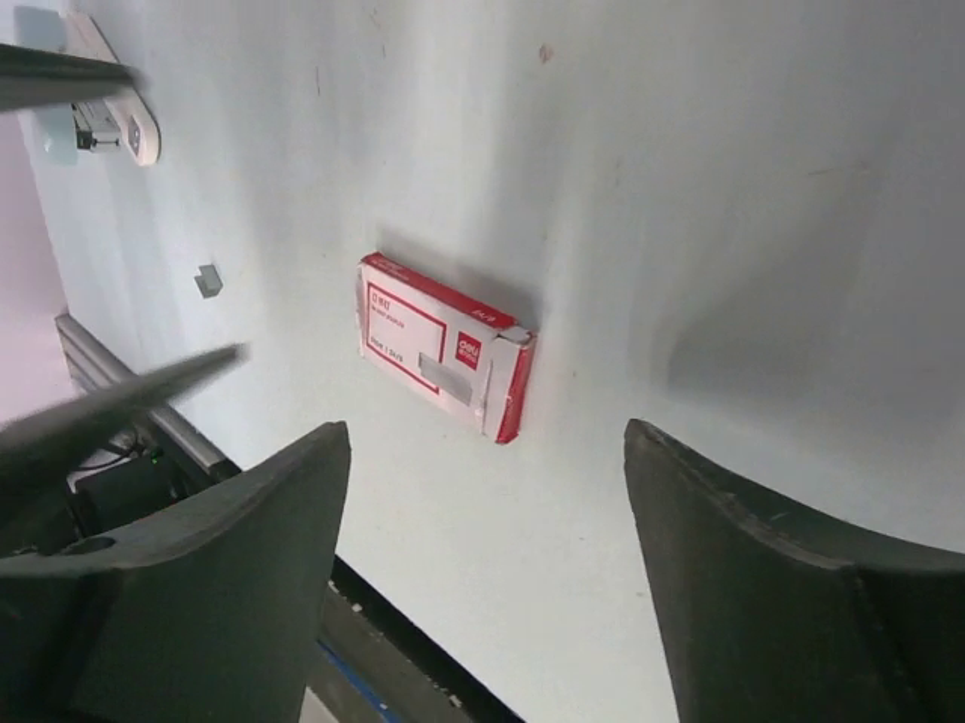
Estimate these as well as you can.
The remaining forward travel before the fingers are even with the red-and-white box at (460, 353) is 3.8 centimeters.
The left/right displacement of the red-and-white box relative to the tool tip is 0.8 centimeters to the left.
